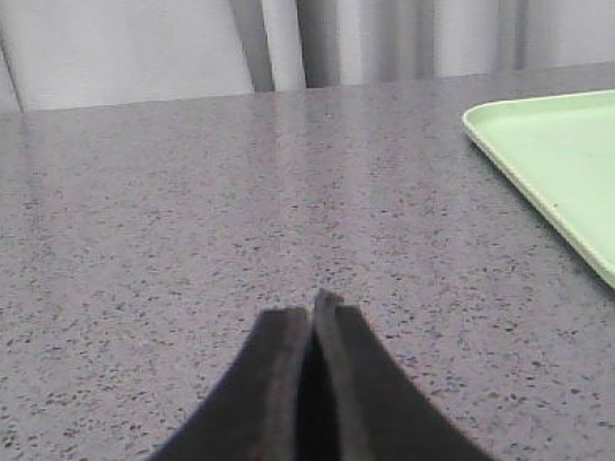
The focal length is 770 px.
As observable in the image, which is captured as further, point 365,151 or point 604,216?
point 365,151

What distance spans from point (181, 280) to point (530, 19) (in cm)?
43.9

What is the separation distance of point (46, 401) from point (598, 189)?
0.284 meters

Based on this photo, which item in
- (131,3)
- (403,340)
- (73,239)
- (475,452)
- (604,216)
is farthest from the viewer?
(131,3)

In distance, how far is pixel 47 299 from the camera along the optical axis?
0.342 metres

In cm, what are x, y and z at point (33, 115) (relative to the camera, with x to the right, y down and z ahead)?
(-22.7, -9.6, 63.8)

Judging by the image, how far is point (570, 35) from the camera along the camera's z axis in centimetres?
64.9

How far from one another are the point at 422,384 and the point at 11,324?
6.78 inches

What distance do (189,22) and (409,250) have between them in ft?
1.142

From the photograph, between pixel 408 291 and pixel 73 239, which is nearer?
pixel 408 291

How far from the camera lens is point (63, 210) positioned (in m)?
0.438

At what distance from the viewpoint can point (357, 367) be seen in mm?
98

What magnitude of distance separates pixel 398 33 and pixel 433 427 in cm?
60.3

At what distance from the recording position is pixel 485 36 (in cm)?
64.1

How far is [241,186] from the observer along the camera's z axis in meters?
0.449

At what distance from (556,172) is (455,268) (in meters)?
0.124

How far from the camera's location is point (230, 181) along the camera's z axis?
18.06 inches

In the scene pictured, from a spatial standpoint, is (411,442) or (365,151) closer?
(411,442)

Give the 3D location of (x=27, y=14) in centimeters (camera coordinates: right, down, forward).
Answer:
(-22.5, -17.3, 61.2)

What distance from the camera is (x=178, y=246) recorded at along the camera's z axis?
1.253ft

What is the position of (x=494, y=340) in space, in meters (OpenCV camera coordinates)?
(0.068, 0.040, 0.285)

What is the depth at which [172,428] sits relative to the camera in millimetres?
254

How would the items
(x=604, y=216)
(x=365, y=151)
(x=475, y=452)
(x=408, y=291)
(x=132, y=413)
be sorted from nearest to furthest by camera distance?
(x=475, y=452) < (x=132, y=413) < (x=408, y=291) < (x=604, y=216) < (x=365, y=151)
